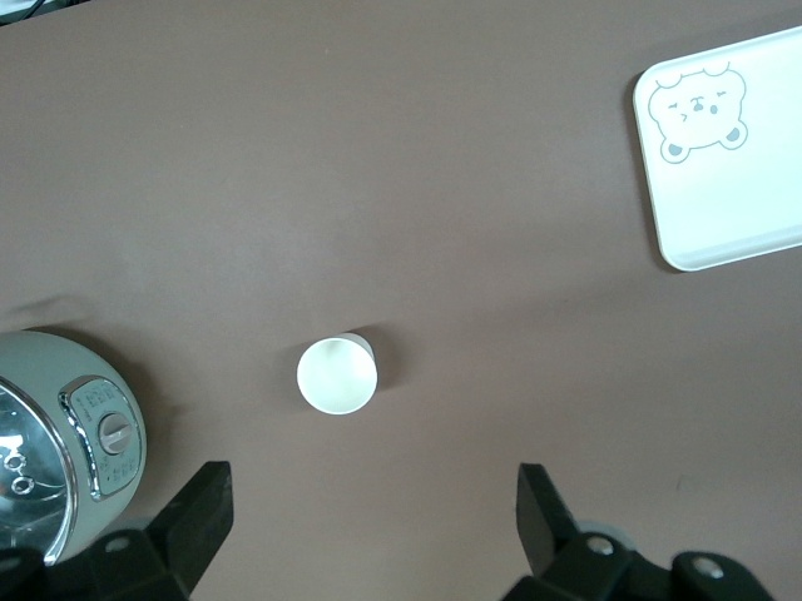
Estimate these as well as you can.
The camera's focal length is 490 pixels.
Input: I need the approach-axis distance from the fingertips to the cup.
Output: 0.331 m.
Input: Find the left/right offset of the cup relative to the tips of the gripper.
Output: Left 0.044 m.
